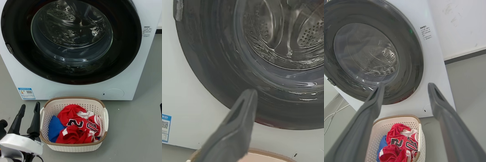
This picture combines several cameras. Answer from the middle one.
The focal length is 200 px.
**Question:** I'd like to know how much farther the surface at (204, 104) is than the surface at (223, 45) from where the camera is. (Unit: inches) Leave out the unit.
**Answer:** 4.5

**Question:** I need to know: is the surface at (201, 118) nearer the camera than the surface at (177, 11) is?
**Answer:** No.

**Question:** Let me know the depth of the surface at (258, 79). (Unit: inches) Leave out the unit.
**Answer:** 19.4

